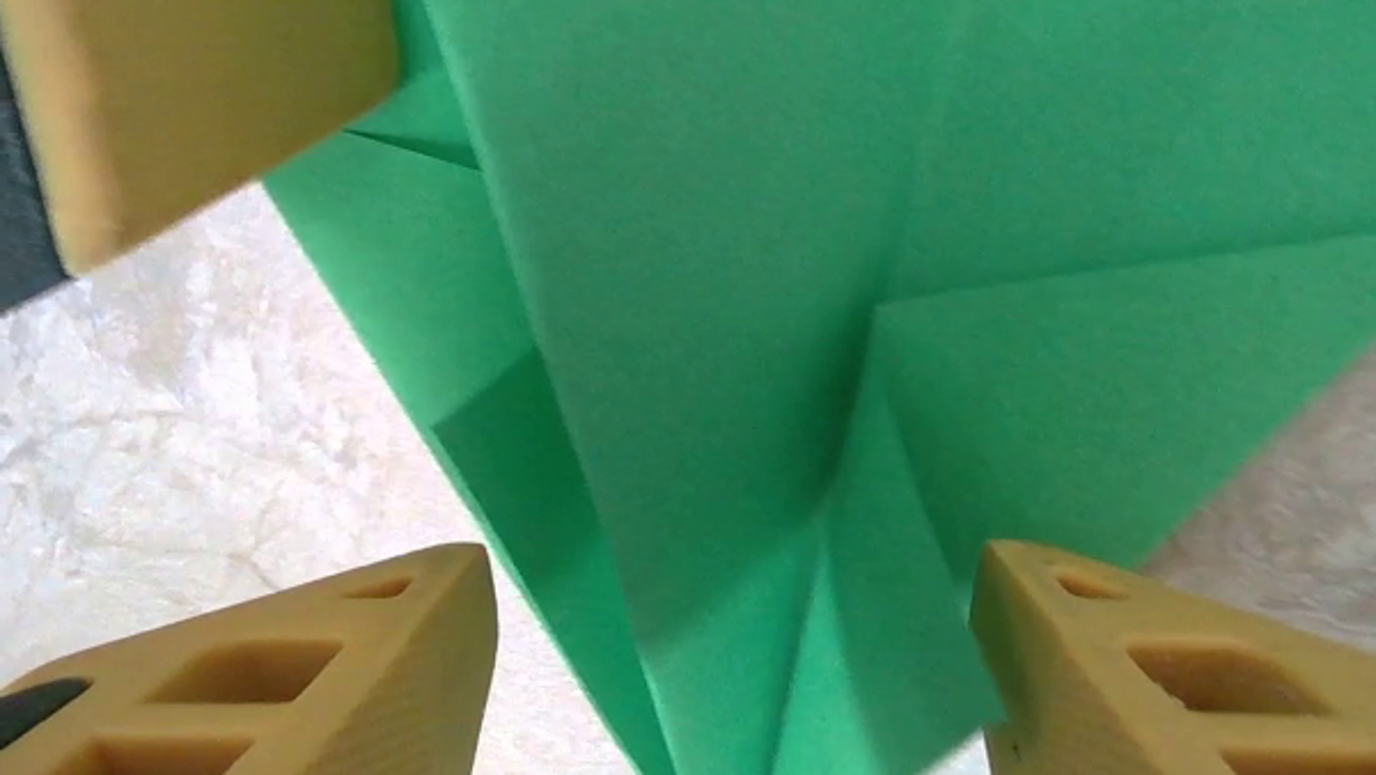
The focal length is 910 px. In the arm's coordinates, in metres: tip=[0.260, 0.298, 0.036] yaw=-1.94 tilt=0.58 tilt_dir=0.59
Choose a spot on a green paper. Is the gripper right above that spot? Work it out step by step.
Green paper: at (925, 124)
Going straight down, the gripper lands at: (788, 535)
Gap right in the picture ≈ 0.016 m
Gap up in the picture ≈ 0.048 m
Picture right, in the arm's axes = (cos(yaw), sin(yaw)) = (cos(-1.94), sin(-1.94)) = (-0.361, -0.933)
Picture up, in the arm's axes = (-sin(yaw), cos(yaw)) = (0.933, -0.361)
Move = gap right · picture right + gap up · picture up = 0.016 · (-0.361, -0.933) + 0.048 · (0.933, -0.361) = (0.039, -0.032) m
Target = tip + move = (0.260, 0.298) + (0.039, -0.032) = (0.299, 0.266) m
Distance to move = √(0.039² + (-0.032)²) = 0.050 m
Lined up (within 0.02 m)? 0.050 ≥ 0.02, so no
